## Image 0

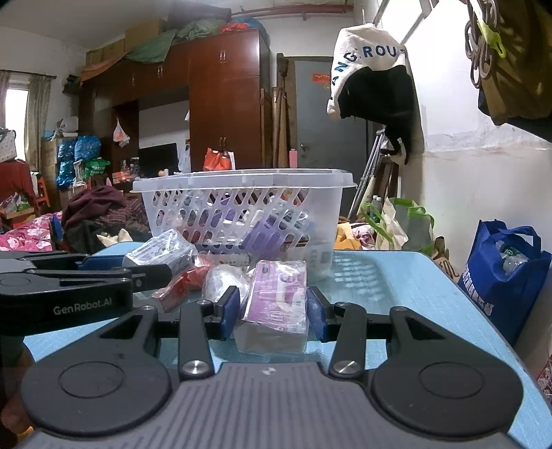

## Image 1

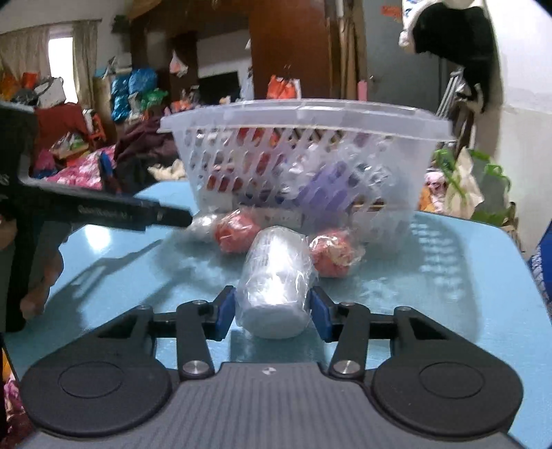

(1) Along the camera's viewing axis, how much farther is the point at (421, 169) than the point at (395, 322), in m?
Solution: 0.09 m
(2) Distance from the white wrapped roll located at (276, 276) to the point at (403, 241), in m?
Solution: 0.15 m
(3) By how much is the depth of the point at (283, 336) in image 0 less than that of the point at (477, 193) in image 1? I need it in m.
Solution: 0.41 m
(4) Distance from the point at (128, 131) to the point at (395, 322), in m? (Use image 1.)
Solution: 1.60 m
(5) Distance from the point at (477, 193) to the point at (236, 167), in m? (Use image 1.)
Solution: 0.65 m
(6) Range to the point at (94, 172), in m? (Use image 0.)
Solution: 2.52 m
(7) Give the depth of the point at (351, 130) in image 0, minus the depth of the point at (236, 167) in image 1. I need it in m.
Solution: 2.35 m
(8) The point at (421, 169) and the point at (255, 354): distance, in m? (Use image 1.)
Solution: 0.18 m
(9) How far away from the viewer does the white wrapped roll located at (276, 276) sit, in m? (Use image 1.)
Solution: 0.13 m
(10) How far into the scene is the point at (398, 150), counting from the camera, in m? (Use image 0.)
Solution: 1.27 m
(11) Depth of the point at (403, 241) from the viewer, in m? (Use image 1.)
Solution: 0.22 m
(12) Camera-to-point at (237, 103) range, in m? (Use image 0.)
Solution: 2.36 m
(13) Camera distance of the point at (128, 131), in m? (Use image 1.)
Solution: 1.26 m
